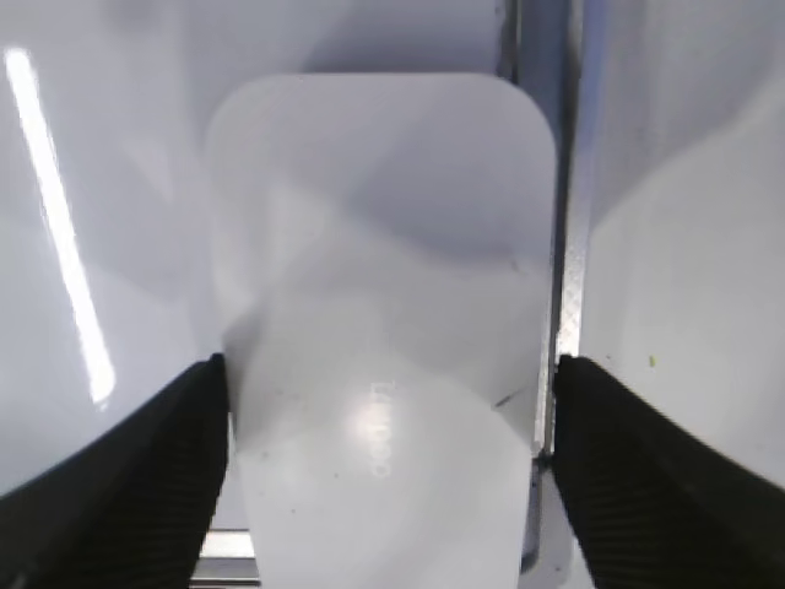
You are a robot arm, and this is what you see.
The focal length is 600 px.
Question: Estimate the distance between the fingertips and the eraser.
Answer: 2.2 centimeters

